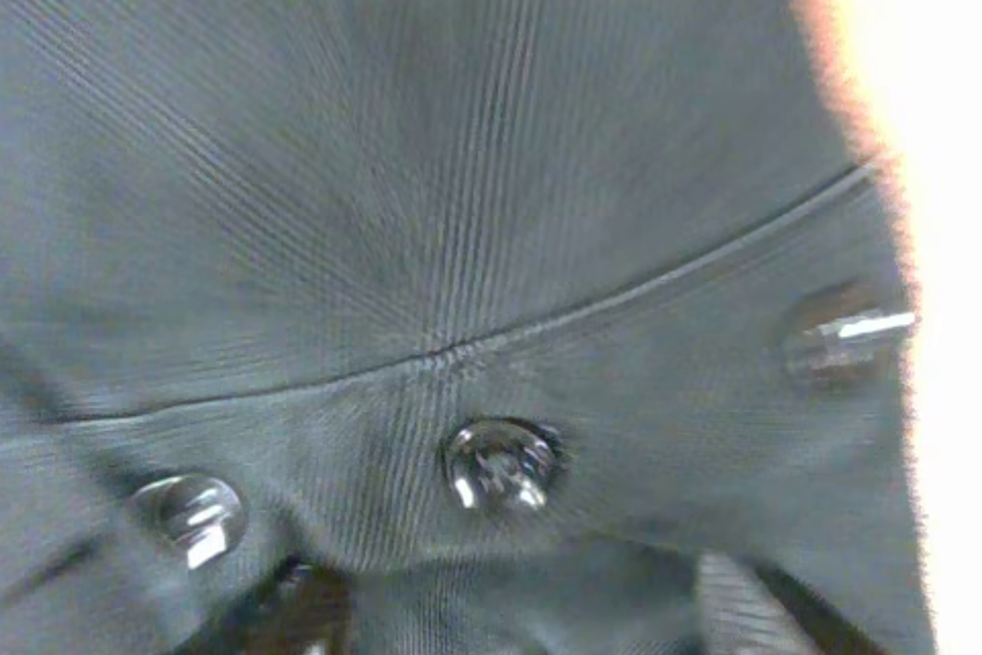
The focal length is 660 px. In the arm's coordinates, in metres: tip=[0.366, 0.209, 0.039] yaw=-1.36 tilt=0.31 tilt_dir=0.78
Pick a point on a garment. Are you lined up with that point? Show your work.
Garment: pixel (339, 203)
Spot straight below the gripper: (580, 447)
Offset right in the image ≈ -0.051 m
Offset up in the image ≈ 0.051 m
Image right, in the arm's axes = (cos(yaw), sin(yaw)) = (cos(-1.36), sin(-1.36)) = (0.209, -0.978)
Image up, in the arm's axes = (-sin(yaw), cos(yaw)) = (0.978, 0.209)
Move = offset right × image right + offset up × image up = -0.051 × (0.209, -0.978) + 0.051 × (0.978, 0.209) = (0.039, 0.061) m
New position = tip + move = (0.366, 0.209) + (0.039, 0.061) = (0.405, 0.270) m
Distance to move = √(0.039² + 0.061²) = 0.072 m
Lined up (within 0.02 m)? 0.072 ≥ 0.02, so no
